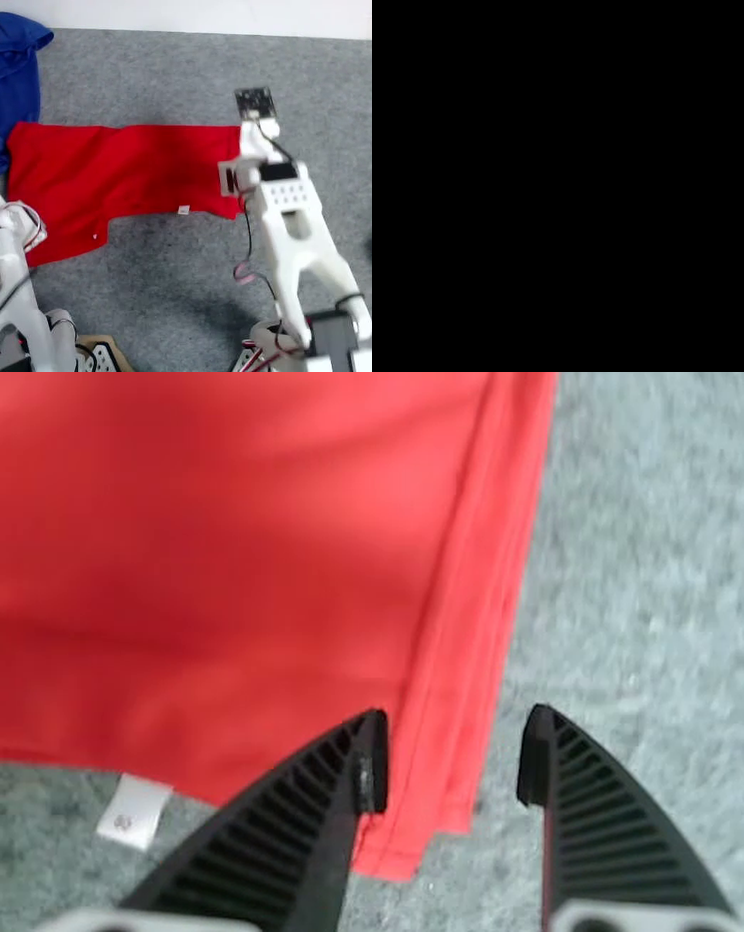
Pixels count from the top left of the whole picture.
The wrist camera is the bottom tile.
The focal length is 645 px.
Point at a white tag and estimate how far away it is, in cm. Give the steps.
Pixel: (130, 810)
Edges: (119, 843), (147, 781)
Apparent size = √((147 − 119)² + (843 − 781)²) = 68 px
Actual size ≈ 1.9 cm
Depth = focal length × actual size ÷ apparent size = 645 × 1.9 ÷ 68 = 18.0 cm
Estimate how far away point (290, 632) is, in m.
0.18
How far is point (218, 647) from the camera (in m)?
0.18
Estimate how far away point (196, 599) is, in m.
0.18
